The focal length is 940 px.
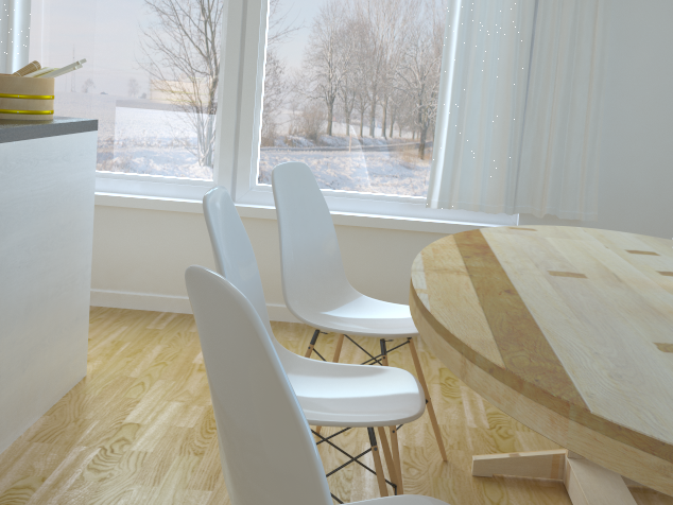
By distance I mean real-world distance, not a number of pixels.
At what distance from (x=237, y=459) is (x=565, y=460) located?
73.1 inches

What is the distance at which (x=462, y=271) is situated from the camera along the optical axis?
7.29 feet

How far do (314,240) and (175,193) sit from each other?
177 cm

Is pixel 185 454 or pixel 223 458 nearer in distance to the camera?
pixel 223 458

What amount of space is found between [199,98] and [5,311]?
1.98 metres

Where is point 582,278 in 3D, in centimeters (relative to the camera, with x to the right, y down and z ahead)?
(59, 6, 224)

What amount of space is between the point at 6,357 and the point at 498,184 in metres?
2.31

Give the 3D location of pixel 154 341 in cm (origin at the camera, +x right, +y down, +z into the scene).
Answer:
(-77, 37, 407)

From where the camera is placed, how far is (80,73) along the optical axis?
450 centimetres

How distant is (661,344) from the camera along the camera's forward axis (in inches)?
65.5

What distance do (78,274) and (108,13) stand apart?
1635 mm

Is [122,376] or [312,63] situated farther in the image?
[312,63]

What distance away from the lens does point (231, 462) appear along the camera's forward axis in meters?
1.23

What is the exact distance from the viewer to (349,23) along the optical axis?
4.38m

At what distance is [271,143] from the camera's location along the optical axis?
4.50 metres

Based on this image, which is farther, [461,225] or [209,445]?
[461,225]

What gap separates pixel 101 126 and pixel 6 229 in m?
1.93

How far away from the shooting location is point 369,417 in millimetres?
1961

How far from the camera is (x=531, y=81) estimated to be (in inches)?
165

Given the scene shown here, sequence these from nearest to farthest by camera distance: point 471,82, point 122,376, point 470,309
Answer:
point 470,309 → point 122,376 → point 471,82

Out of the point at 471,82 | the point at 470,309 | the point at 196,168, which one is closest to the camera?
the point at 470,309

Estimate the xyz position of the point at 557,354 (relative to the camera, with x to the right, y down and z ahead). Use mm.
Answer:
(366, 169, 1548)

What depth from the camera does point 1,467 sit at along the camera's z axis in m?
2.73
